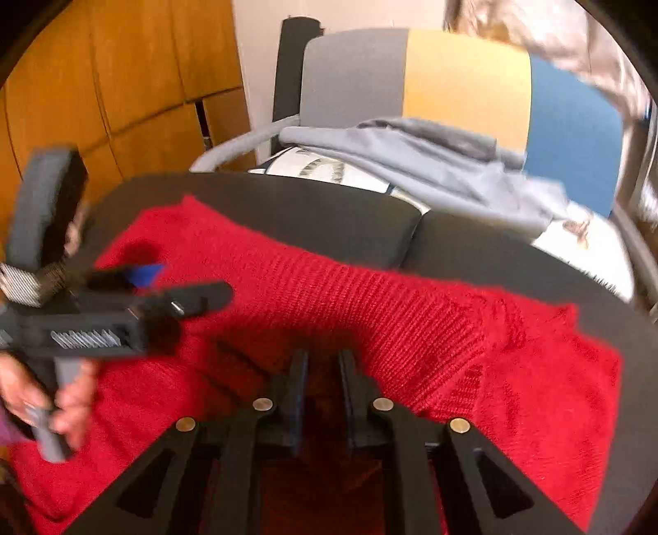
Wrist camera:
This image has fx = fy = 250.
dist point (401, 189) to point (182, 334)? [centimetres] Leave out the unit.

50.2

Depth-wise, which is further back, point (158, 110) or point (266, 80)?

point (266, 80)

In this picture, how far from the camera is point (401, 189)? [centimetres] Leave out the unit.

50.2

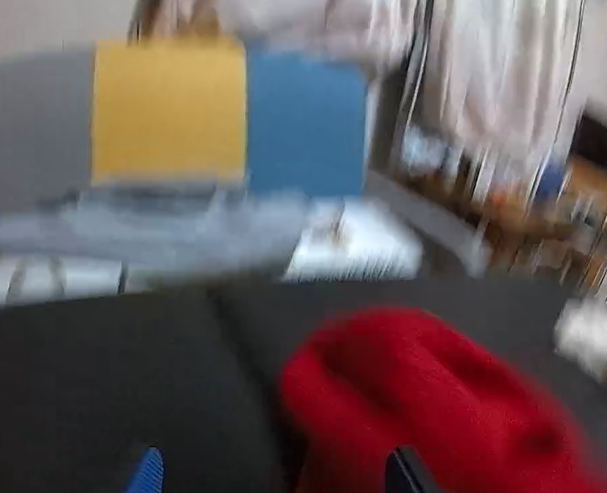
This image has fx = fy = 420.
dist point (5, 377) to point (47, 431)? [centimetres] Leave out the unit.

9.9

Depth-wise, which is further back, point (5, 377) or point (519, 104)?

point (519, 104)

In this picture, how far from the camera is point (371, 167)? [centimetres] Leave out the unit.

151.8

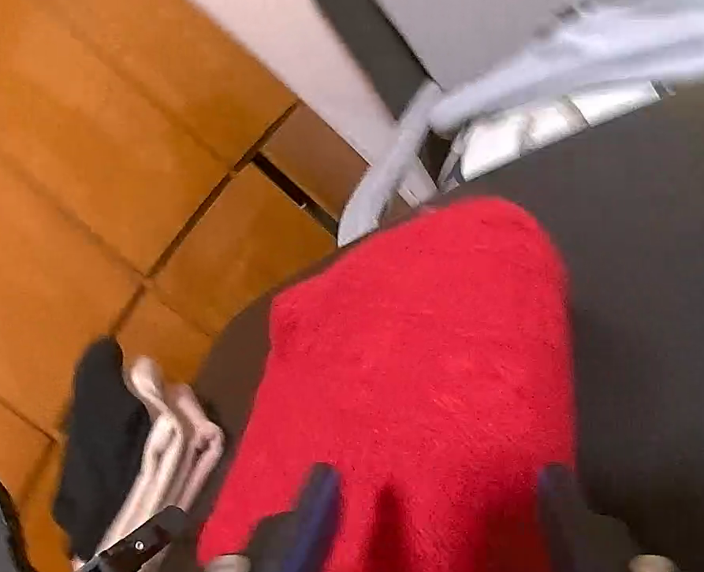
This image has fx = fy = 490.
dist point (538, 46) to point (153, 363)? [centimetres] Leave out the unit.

73.3

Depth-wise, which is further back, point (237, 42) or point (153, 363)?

point (237, 42)

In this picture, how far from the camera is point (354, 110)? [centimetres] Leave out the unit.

139.6

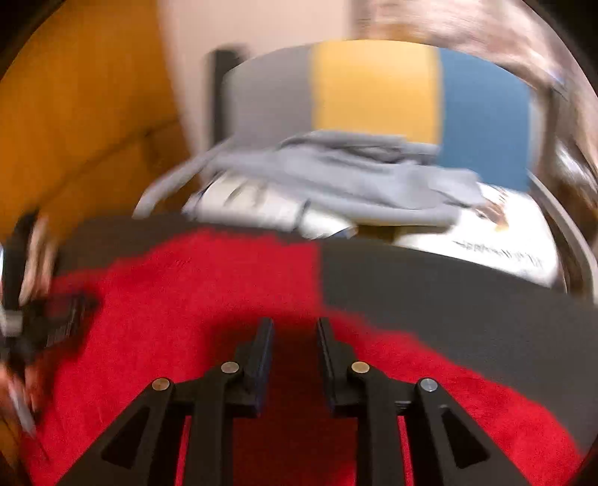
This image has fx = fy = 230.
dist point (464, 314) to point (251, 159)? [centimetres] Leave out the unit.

65.3

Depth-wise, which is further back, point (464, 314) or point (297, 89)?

point (297, 89)

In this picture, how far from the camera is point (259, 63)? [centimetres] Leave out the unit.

60.8

